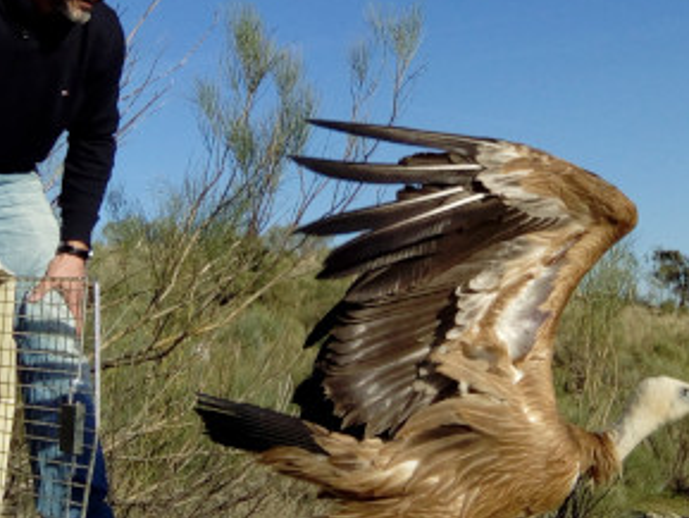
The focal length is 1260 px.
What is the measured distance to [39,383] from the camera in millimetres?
4574

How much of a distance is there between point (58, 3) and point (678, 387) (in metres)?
3.02

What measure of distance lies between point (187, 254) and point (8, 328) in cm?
272

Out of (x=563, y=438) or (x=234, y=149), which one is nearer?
(x=563, y=438)

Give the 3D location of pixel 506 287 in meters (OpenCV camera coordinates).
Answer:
(0.58, 0.10, 4.53)

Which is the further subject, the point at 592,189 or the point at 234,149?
the point at 234,149

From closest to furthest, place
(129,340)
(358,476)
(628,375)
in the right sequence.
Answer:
(358,476) → (129,340) → (628,375)

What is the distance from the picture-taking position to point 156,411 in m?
7.25

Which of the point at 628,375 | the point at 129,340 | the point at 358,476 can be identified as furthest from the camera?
the point at 628,375

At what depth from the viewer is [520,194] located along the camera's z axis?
175 inches

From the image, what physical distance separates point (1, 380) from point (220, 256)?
308cm

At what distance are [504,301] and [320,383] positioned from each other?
28.5 inches

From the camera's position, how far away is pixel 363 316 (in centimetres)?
455

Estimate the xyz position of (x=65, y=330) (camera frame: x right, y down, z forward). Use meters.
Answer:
(-0.99, 0.25, 4.53)

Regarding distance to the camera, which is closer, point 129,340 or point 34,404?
point 34,404

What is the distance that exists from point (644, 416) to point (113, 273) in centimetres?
398

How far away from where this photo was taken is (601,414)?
8.59m

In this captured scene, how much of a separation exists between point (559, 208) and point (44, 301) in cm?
184

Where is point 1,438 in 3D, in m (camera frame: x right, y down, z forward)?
(-1.18, 0.61, 4.39)

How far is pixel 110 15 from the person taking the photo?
4.88 meters

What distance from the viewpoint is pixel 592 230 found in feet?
14.9

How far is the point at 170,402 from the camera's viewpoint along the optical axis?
24.4 ft

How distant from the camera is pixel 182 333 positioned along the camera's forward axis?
7013 mm
